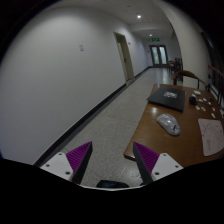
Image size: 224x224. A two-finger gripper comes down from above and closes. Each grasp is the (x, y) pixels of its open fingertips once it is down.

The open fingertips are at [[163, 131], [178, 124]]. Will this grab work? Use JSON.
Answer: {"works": true}

